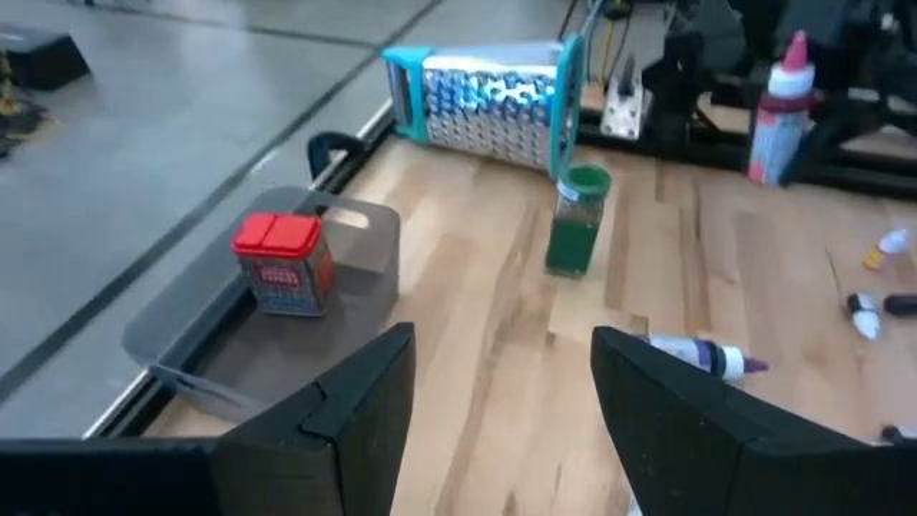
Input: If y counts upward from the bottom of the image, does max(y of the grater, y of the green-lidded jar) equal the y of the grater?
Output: yes
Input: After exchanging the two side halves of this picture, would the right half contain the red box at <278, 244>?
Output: yes
